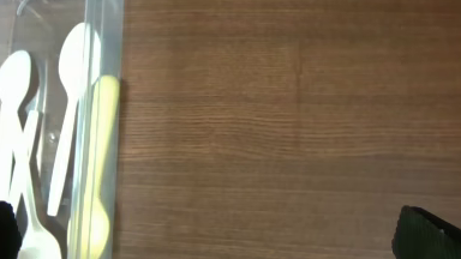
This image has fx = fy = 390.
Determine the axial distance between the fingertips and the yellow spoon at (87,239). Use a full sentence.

Along the tool axis, the yellow spoon at (87,239) sits beyond the tool tip by 15.0 cm.

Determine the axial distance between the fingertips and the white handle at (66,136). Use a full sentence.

Along the tool axis, the white handle at (66,136) sits beyond the tool tip by 22.1 cm.

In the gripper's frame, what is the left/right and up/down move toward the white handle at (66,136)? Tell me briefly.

It's 12.5 cm left and 11.7 cm down.

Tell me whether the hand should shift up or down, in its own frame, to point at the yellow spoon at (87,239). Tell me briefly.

Move the gripper down.

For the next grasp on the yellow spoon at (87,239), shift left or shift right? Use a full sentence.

Compared with the jaws, the yellow spoon at (87,239) is off to the left.

